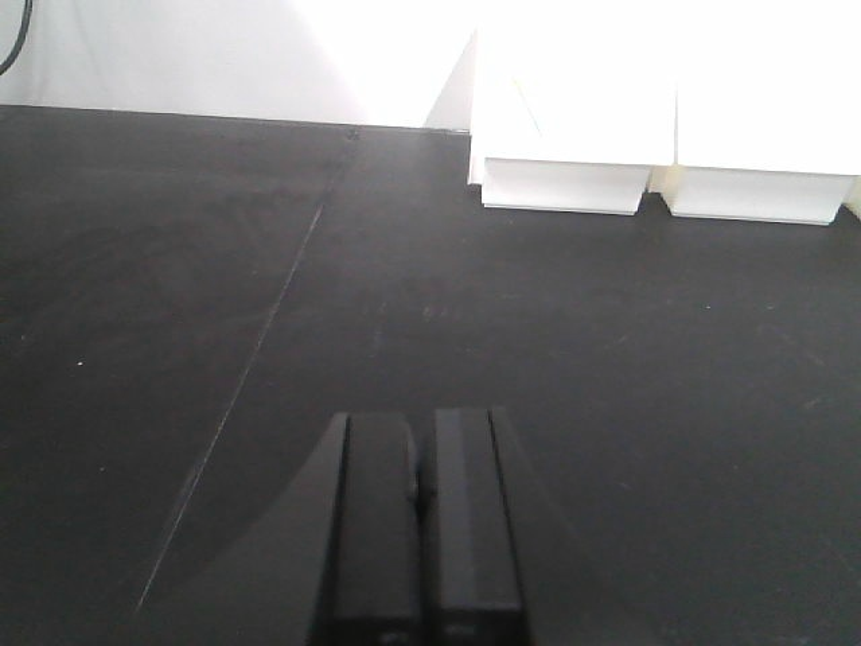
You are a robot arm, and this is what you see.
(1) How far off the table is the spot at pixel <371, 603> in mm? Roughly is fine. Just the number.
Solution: 169
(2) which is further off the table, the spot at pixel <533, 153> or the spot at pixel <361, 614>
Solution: spot at pixel <361, 614>
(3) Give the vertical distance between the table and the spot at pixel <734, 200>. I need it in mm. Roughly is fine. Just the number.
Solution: 21
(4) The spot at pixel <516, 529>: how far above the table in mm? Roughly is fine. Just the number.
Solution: 171
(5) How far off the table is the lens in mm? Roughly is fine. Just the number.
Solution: 238
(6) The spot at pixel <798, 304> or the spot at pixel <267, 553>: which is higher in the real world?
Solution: spot at pixel <267, 553>
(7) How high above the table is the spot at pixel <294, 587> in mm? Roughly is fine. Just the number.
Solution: 175
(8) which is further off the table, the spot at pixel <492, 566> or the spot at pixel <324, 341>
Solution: spot at pixel <492, 566>
